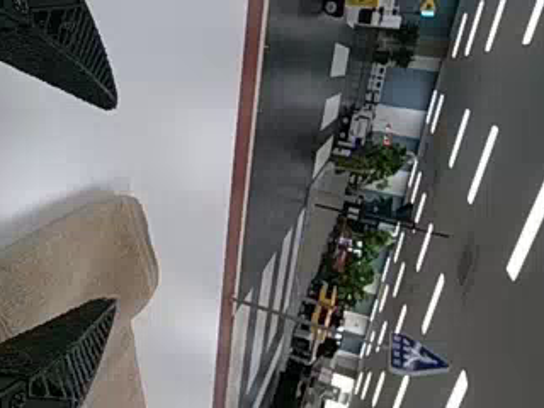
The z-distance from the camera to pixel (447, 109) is 34.3 feet.
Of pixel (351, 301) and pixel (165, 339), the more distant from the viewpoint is pixel (351, 301).
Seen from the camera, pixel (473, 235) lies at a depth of 18.3 feet.
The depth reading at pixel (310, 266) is 30.1 feet.
